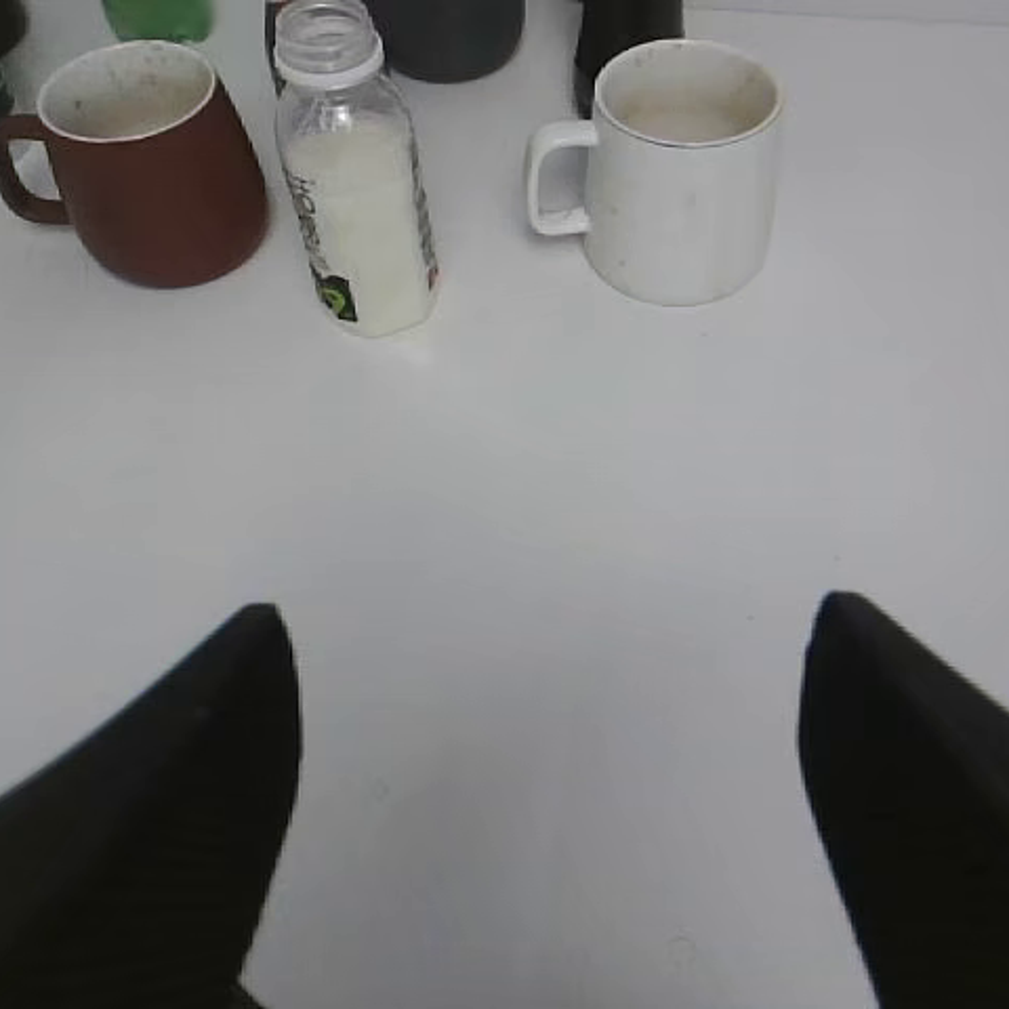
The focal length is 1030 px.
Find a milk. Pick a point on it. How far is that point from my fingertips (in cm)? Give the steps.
Where the fingertips would meet: at (555, 682), depth ≈ 12.1 cm
Milk: at (356, 177), depth ≈ 39.8 cm
Forward = object depth - fingertip depth = 39.8 - 12.1 = 27.7 cm
Right of the fingertips ≈ -8.0 cm
Down from the fingertips ≈ -13.6 cm
Straight-line distance = √(forward² + right² + down²) = √(27.7² + (-8.0)² + (-13.6)²) = 31.9 cm
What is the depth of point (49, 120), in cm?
43.6
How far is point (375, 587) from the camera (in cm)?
38.7
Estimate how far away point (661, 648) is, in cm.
37.0
